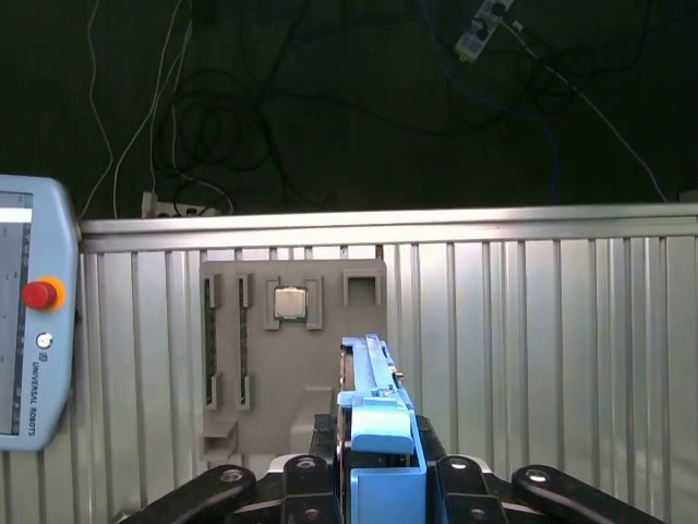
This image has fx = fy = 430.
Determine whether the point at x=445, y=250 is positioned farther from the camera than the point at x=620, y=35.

no

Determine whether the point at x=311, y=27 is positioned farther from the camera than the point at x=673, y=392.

yes

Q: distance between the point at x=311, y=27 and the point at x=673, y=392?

1.29 metres

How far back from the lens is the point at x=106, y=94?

1.32 metres

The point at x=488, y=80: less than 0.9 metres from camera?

no

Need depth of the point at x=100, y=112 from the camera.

1.32 metres

